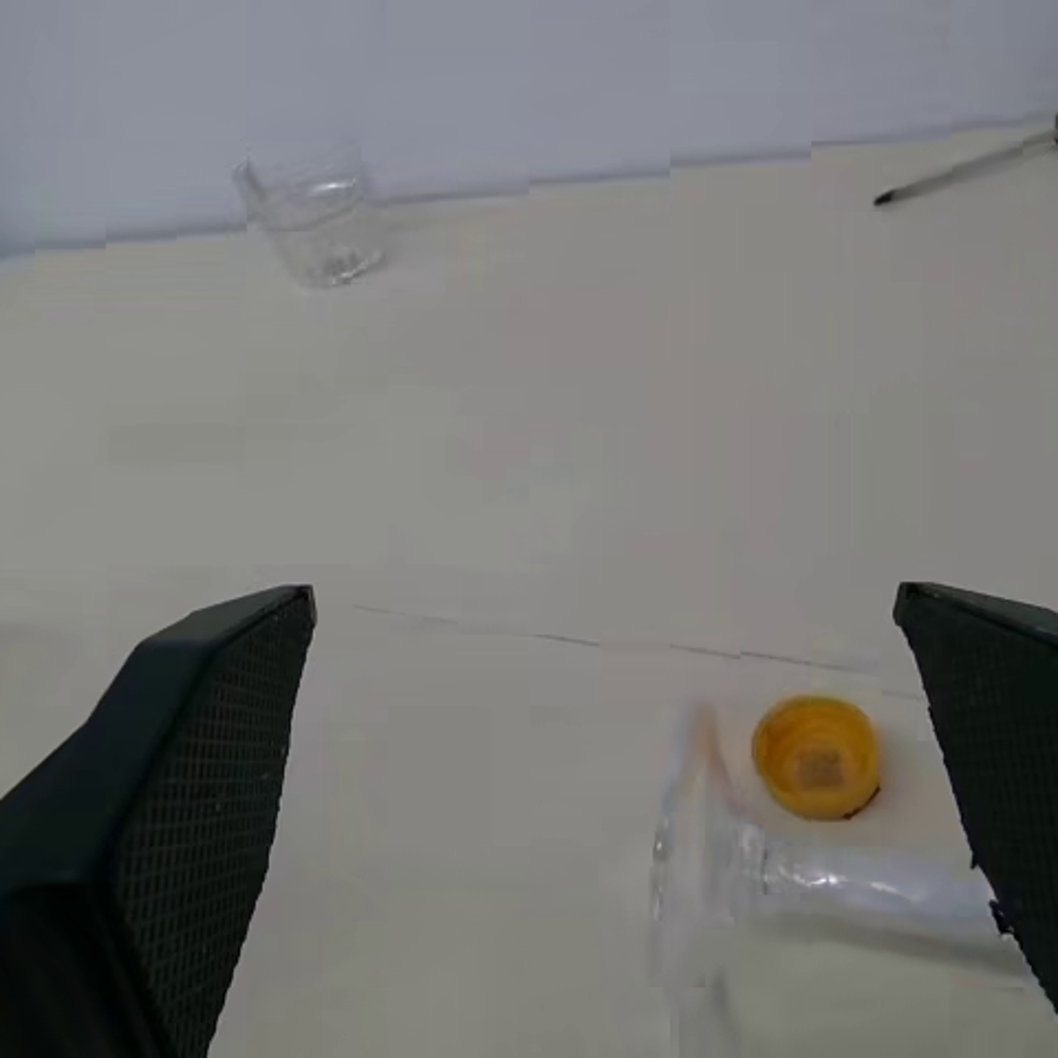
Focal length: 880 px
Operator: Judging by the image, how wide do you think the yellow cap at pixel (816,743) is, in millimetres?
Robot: about 30 mm
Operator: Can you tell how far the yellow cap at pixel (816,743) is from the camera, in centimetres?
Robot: about 22.8 cm
